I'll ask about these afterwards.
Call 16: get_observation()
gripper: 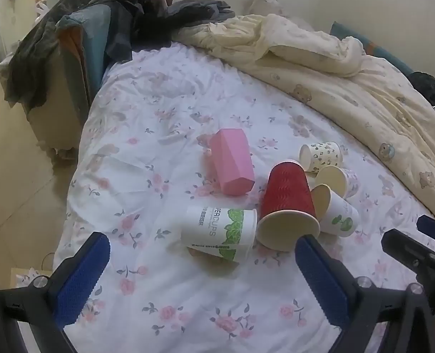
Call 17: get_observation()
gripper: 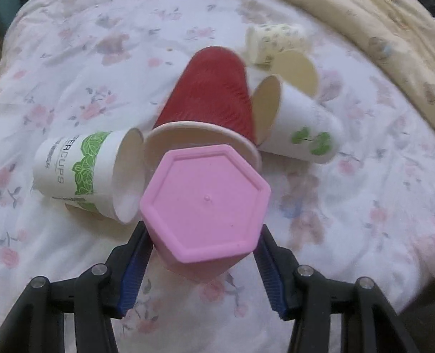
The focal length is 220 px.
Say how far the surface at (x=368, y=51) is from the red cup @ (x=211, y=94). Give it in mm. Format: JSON {"answer_mm": 371}
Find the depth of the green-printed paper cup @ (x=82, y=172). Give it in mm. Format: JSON {"answer_mm": 122}
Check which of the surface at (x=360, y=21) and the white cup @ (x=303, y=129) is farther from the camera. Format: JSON {"answer": "surface at (x=360, y=21)"}
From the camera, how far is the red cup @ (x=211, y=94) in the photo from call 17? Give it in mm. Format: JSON {"answer_mm": 146}
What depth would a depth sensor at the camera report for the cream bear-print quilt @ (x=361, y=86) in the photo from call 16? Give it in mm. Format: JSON {"answer_mm": 631}
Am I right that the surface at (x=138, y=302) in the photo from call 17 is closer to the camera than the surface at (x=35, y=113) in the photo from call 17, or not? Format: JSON {"answer": true}
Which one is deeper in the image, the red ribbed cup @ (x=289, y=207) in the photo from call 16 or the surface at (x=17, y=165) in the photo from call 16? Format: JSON {"answer": "surface at (x=17, y=165) in the photo from call 16"}
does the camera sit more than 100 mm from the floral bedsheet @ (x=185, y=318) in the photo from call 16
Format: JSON {"answer": true}
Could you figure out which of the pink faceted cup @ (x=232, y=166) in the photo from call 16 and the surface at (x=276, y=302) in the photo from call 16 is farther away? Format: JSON {"answer": "pink faceted cup @ (x=232, y=166) in the photo from call 16"}
